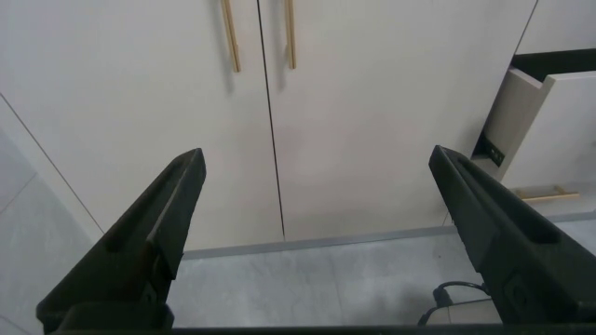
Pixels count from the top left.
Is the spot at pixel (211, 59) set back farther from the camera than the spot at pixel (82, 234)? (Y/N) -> N
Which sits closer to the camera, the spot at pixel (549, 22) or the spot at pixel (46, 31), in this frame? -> The spot at pixel (46, 31)
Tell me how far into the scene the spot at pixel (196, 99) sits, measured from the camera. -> 48.4 cm
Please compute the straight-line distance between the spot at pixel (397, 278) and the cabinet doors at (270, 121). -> 53.1 cm
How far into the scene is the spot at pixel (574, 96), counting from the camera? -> 45.3 cm
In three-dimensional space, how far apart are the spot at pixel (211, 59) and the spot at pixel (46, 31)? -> 21.2 cm
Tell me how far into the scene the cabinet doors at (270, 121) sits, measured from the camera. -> 52.6 cm
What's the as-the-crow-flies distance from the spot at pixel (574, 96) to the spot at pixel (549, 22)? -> 12.0 cm
